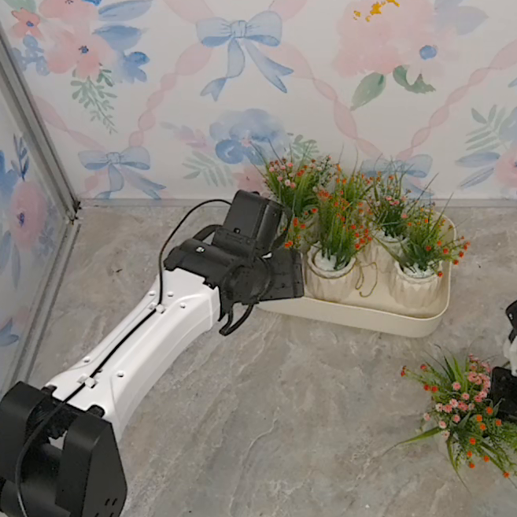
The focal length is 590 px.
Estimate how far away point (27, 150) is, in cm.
111.4
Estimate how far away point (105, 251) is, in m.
1.158
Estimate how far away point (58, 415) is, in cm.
47.8
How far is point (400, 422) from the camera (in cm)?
93.5
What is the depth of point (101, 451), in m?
0.440
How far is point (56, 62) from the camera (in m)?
1.015
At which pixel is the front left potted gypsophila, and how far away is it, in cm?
(427, 238), 98.3 cm
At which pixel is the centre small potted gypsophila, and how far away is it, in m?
(389, 204), 1.039 m
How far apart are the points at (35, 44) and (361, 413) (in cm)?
82.0
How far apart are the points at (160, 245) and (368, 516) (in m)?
0.642
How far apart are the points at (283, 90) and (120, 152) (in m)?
0.359
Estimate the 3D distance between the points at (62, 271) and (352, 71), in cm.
66.5
